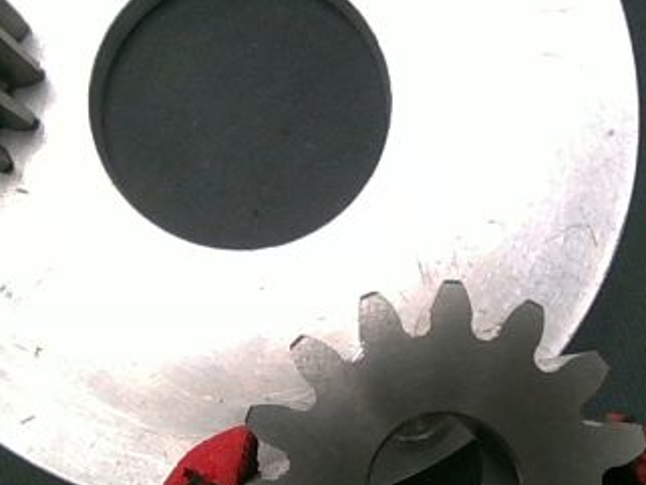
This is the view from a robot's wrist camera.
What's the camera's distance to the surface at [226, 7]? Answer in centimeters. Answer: The surface at [226, 7] sits about 14.2 centimeters away.
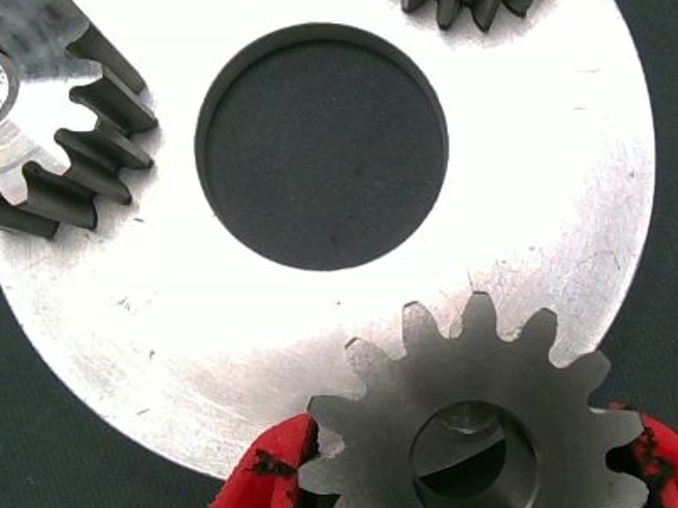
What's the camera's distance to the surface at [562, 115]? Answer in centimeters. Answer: The surface at [562, 115] sits about 13.2 centimeters away.
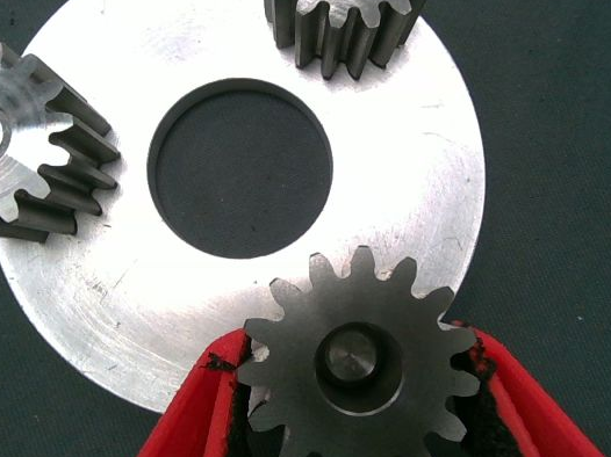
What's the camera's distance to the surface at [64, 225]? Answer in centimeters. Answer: The surface at [64, 225] sits about 11.5 centimeters away.
